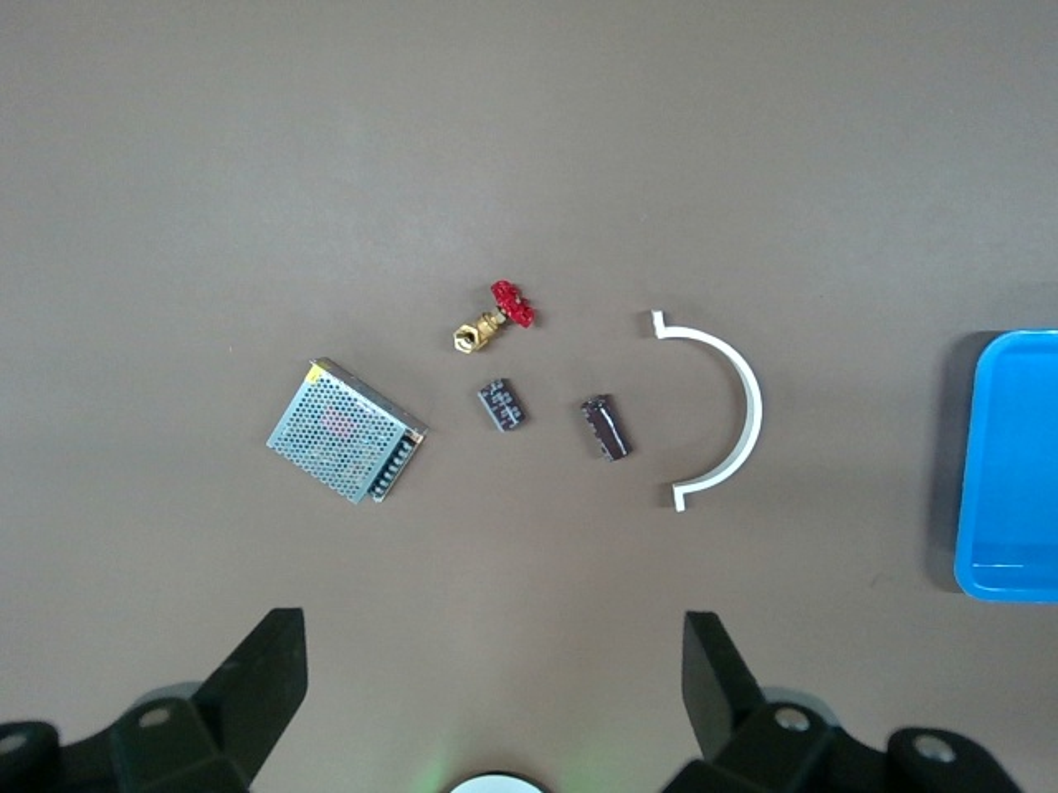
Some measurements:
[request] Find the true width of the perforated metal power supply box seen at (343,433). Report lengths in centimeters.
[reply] roughly 12.6 cm
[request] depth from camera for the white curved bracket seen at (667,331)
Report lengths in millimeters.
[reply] Depth: 606 mm.
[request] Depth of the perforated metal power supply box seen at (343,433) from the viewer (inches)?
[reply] Close to 25.0 in.
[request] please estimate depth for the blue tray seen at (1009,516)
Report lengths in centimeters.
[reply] Around 63.1 cm.
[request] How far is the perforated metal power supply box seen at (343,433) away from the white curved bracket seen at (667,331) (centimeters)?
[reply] Roughly 33.1 cm in a straight line.
